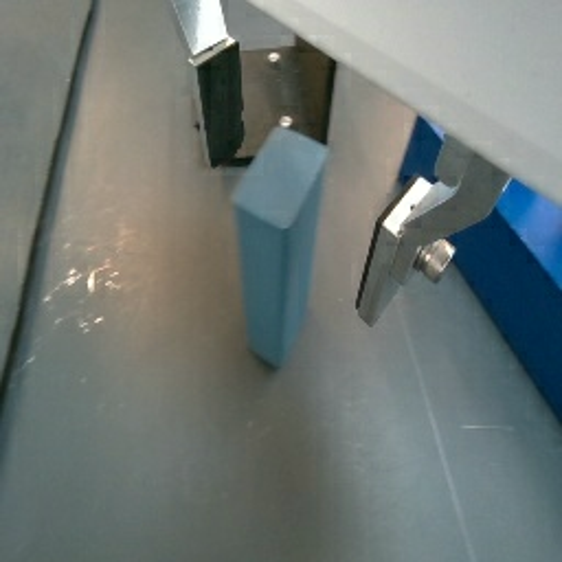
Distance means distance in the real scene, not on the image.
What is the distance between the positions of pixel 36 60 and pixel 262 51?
0.672 feet

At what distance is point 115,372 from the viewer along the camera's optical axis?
21.0cm

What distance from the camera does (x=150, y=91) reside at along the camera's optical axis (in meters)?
0.329

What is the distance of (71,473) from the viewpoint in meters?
0.186

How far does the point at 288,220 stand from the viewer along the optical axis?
0.131 meters

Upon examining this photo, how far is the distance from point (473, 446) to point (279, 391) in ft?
0.369

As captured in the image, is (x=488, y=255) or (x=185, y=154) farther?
(x=185, y=154)

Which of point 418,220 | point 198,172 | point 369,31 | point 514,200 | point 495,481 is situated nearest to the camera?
point 369,31

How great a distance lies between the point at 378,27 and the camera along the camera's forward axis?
2.51 inches

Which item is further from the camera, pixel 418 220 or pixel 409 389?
pixel 409 389

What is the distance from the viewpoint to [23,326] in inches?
8.75

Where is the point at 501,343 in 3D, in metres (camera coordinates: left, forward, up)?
(-0.147, 0.220, -0.031)

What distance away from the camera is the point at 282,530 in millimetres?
175

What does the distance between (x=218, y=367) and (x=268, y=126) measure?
0.168 meters

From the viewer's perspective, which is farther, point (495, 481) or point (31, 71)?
point (31, 71)

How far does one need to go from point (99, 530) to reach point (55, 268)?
139 mm

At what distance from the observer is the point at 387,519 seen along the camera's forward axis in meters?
0.178

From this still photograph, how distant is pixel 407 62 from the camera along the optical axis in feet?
0.207

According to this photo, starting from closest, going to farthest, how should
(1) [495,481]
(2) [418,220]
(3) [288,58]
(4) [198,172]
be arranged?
1. (2) [418,220]
2. (1) [495,481]
3. (4) [198,172]
4. (3) [288,58]

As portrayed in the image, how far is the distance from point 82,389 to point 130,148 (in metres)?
0.163

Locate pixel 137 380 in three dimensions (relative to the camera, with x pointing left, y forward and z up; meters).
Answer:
(0.084, 0.208, -0.046)

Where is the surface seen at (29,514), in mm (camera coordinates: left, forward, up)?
(128, 177, -92)

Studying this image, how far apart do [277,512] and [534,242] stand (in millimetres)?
183
